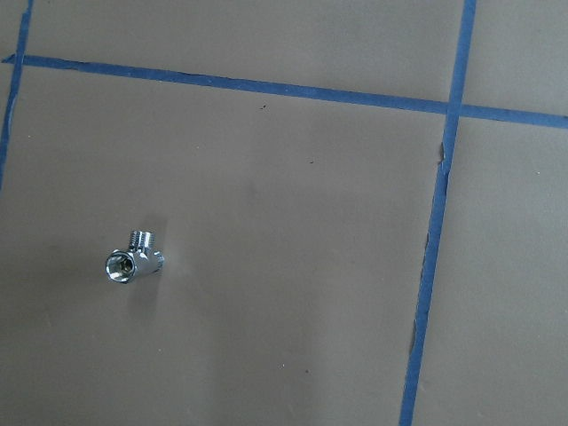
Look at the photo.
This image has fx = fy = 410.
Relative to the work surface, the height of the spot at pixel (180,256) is 0.0 cm.
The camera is 35.6 cm above the work surface.
